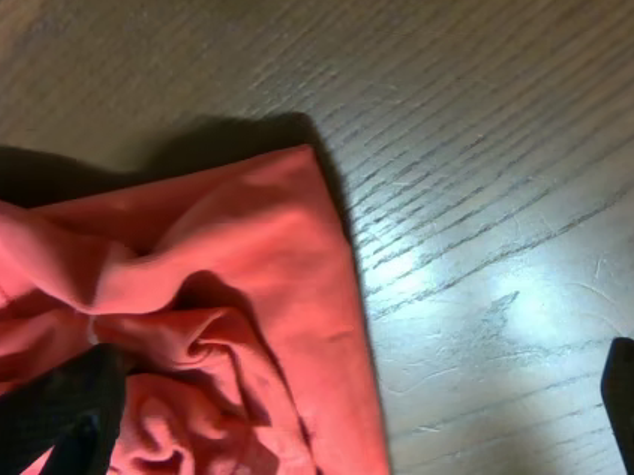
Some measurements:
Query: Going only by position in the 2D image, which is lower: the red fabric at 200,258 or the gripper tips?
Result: the gripper tips
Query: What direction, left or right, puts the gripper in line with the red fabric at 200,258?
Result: left
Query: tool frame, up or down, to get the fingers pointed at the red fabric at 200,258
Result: down
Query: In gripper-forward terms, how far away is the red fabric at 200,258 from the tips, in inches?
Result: 3.3
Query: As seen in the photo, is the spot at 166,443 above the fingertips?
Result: no
